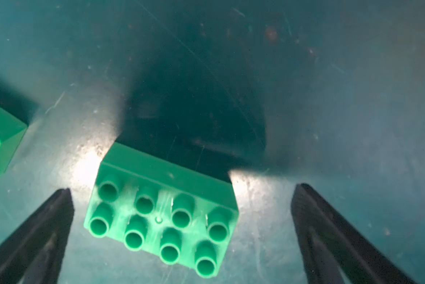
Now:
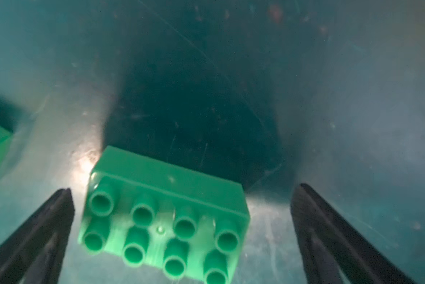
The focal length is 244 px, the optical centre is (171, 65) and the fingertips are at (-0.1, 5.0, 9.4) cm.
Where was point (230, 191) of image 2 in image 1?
[222, 189]
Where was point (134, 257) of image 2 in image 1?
[134, 242]
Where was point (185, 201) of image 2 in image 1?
[183, 195]
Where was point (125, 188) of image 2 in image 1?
[129, 180]
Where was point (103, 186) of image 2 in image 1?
[110, 176]
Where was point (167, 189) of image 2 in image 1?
[167, 183]
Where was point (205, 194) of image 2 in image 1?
[200, 191]
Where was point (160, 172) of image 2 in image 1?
[161, 168]
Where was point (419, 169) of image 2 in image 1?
[390, 181]
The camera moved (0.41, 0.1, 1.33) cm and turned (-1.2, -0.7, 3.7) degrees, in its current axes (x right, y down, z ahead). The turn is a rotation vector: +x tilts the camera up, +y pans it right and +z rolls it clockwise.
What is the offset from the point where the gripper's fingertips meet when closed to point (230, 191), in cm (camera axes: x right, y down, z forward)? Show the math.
Match in image 1: (222, 189)
Lens distortion: small
Without the rotation = (222, 189) rotated by (1.2, 0.7, -3.7) degrees = (232, 179)
Parallax in y = 179 - 191 = -12 px
Pixels from centre = 179 - 65 = 114 px
Depth = (focal length × move down - pixels from centre × move ahead) / parallax = (244 × 0.1 - 114 × 1.33) / (-12) = (24.4 - 151.62) / (-12) = -127.22 / (-12) = 10.6 cm
Right of the camera ≈ 2.6 cm
Down from the camera ≈ 5.2 cm
Offset = (right, down, depth) - fingertips = (2.6, 5.2, 10.6) - (-0.1, 5.0, 9.4) = (2.7, 0.2, 1.2) cm
Between the fingers? maybe
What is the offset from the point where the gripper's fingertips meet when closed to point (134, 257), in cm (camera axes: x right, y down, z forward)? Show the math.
Match in image 1: (134, 242)
Lens distortion: small
Without the rotation = (134, 242) rotated by (1.2, 0.7, -3.7) degrees = (149, 236)
Parallax in y = 236 - 257 = -21 px
Pixels from centre = 236 - 65 = 171 px
Depth = (focal length × move down - pixels from centre × move ahead) / parallax = (244 × 0.1 - 171 × 1.33) / (-21) = (24.4 - 227.43) / (-21) = -203.03 / (-21) = 9.7 cm
Right of the camera ≈ -1.5 cm
Down from the camera ≈ 7.2 cm
Offset = (right, down, depth) - fingertips = (-1.5, 7.2, 9.7) - (-0.1, 5.0, 9.4) = (-1.4, 2.2, 0.3) cm
Between the fingers? no
